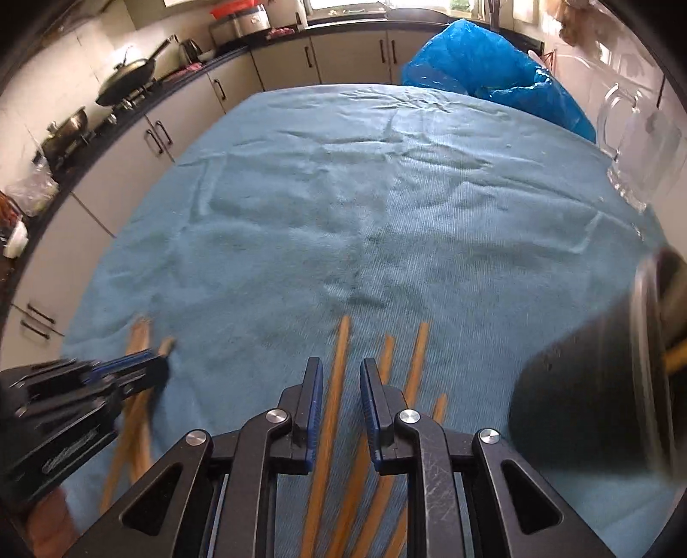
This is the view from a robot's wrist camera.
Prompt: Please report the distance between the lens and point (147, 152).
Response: 67.0 centimetres

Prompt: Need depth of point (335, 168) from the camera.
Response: 21.0 centimetres

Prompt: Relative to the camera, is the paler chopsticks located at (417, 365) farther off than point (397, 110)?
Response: No

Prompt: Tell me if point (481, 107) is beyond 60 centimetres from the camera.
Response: No

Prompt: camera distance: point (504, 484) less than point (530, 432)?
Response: Yes

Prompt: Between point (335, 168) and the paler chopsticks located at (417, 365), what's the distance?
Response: 17.3 centimetres

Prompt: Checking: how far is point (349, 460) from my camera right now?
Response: 11.2 centimetres

